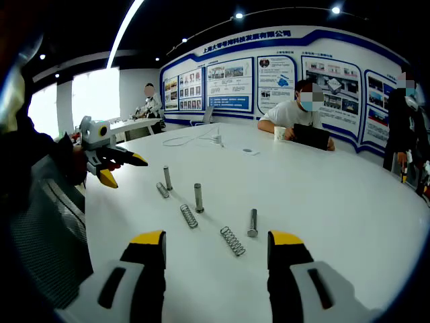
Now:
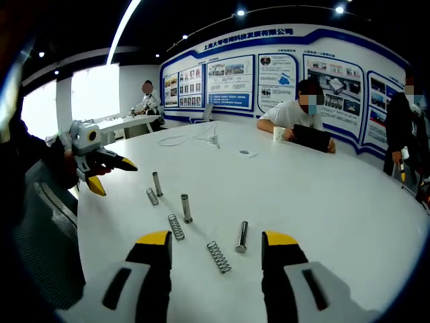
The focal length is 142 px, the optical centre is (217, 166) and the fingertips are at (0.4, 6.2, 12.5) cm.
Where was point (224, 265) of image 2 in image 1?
[238, 248]
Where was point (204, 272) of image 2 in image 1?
[218, 257]
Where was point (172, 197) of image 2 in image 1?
[182, 190]
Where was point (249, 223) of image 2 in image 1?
[258, 211]
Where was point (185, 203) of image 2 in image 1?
[198, 193]
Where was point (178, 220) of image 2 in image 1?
[190, 210]
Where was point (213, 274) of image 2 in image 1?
[228, 258]
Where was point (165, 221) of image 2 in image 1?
[177, 211]
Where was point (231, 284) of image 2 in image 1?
[246, 267]
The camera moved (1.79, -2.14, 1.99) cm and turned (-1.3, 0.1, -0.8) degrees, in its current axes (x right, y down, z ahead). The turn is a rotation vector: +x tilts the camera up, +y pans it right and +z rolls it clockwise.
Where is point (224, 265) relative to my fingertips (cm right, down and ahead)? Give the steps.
In image 1: (238, 248)
Lens distortion: too large to triangulate
Depth ≈ 16.3 cm
Right of the camera ≈ 0.9 cm
Down from the camera ≈ 13.9 cm
From the fingertips = (right, down, depth) − fingertips = (0.9, 13.9, 16.3) − (0.4, 6.2, 12.5) = (0.5, 7.7, 3.8) cm
Would closing now pinch that exact spot? no
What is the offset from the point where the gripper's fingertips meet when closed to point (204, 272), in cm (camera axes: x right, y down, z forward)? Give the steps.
In image 1: (218, 257)
Lens distortion: too large to triangulate
Depth ≈ 15.2 cm
Right of the camera ≈ -1.7 cm
Down from the camera ≈ 14.5 cm
From the fingertips = (right, down, depth) − fingertips = (-1.7, 14.5, 15.2) − (0.4, 6.2, 12.5) = (-2.1, 8.3, 2.7) cm
Would closing now pinch that exact spot? no
